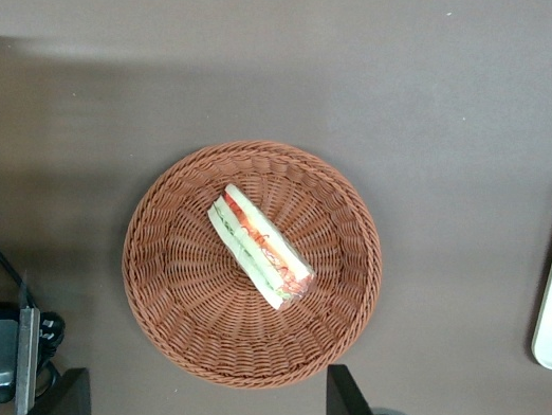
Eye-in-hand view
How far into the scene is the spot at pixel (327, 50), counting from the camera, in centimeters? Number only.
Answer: 48.3
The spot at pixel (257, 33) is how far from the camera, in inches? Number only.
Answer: 18.8
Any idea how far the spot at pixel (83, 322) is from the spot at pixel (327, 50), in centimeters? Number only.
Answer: 45.9
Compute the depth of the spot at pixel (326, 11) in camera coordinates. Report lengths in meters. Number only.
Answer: 0.477
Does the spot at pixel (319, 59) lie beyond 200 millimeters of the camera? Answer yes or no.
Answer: yes
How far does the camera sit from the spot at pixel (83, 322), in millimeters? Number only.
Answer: 526
